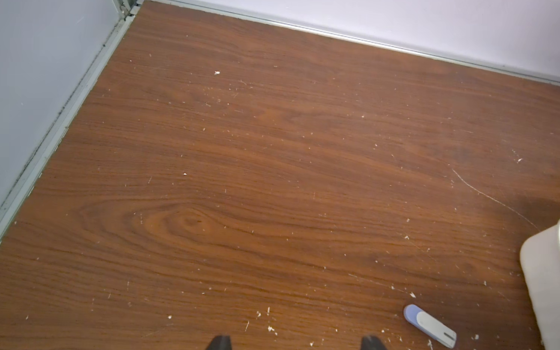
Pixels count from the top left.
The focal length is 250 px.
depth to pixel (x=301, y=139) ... 37.0 centimetres
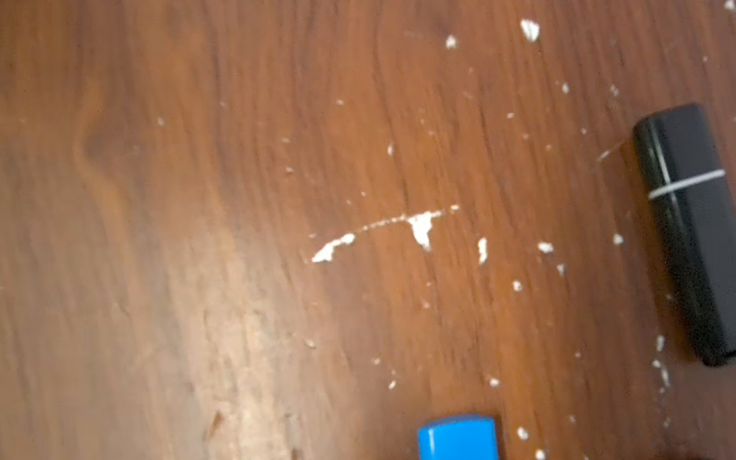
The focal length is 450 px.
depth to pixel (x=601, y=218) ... 10.9 centimetres
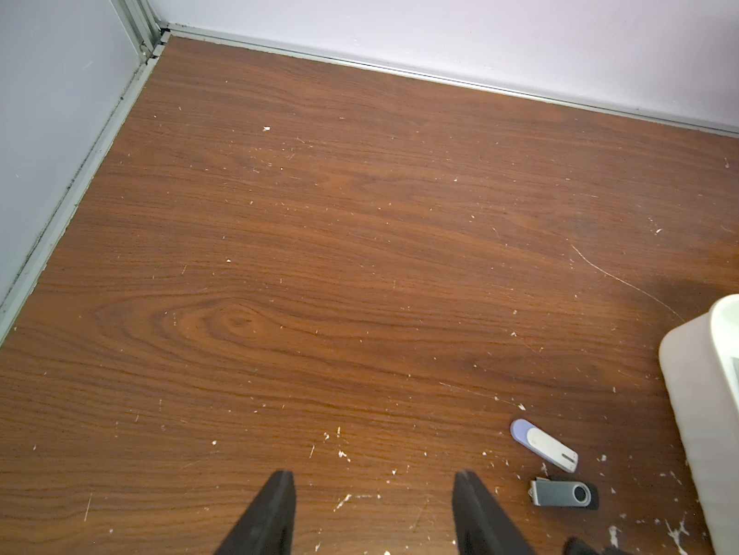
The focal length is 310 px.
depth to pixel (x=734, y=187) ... 43.6 centimetres
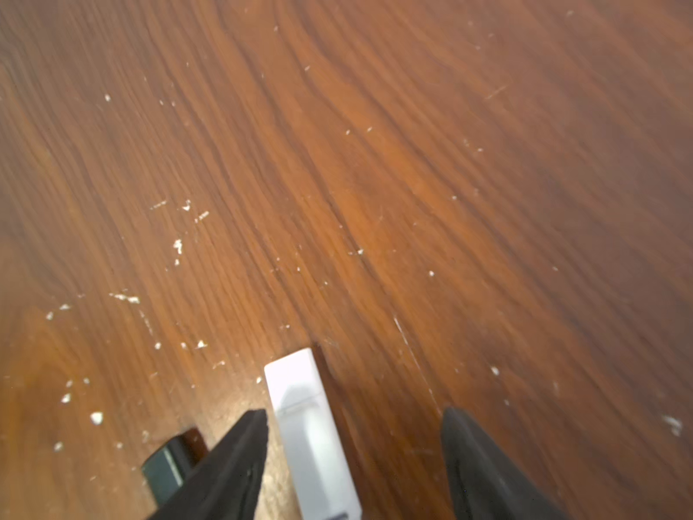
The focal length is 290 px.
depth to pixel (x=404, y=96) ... 13.9 centimetres
